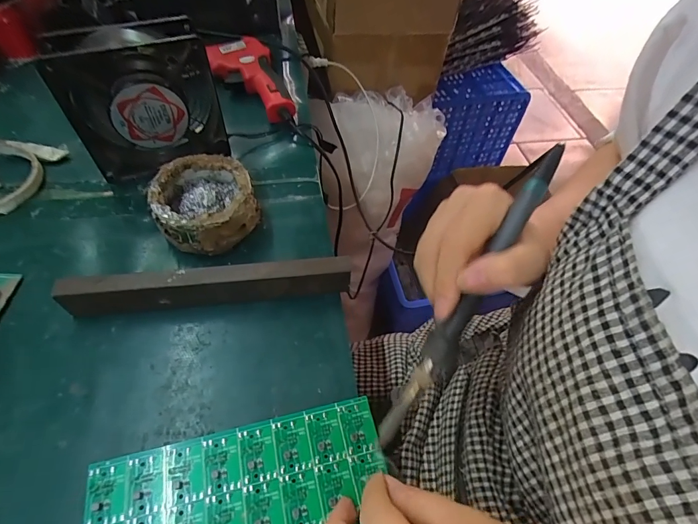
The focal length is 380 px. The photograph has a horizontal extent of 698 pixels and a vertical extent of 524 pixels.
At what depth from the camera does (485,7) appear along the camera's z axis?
1.028 meters

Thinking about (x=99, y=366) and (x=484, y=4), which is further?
(x=484, y=4)

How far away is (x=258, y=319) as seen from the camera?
0.296 meters

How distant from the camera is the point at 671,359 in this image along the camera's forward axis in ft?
0.443

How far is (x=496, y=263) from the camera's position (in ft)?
0.683

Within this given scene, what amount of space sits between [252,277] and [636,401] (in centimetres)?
23.0

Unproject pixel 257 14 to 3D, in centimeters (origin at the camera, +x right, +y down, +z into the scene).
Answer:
(-12.5, -33.6, 52.1)

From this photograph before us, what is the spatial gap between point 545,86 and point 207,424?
2.148 meters

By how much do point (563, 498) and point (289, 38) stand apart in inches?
24.70

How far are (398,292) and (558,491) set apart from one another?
2.336 ft

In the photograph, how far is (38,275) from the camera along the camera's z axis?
30.3cm

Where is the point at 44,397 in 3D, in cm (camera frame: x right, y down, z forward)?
(-20.1, 8.9, 25.2)

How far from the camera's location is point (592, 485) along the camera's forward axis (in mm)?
148

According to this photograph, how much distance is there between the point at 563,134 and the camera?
5.486 ft

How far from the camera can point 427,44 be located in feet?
2.669

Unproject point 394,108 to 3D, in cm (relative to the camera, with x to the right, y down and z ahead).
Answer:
(9.0, -30.7, 76.4)

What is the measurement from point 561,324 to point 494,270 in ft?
0.142

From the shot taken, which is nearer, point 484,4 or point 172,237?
point 172,237

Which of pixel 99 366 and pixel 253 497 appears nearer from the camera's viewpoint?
pixel 253 497

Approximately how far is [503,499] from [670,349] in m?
0.170

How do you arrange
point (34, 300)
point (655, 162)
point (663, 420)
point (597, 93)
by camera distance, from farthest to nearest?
point (597, 93) → point (34, 300) → point (655, 162) → point (663, 420)

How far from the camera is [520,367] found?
0.666 feet

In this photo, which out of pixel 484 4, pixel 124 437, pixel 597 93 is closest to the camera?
pixel 124 437
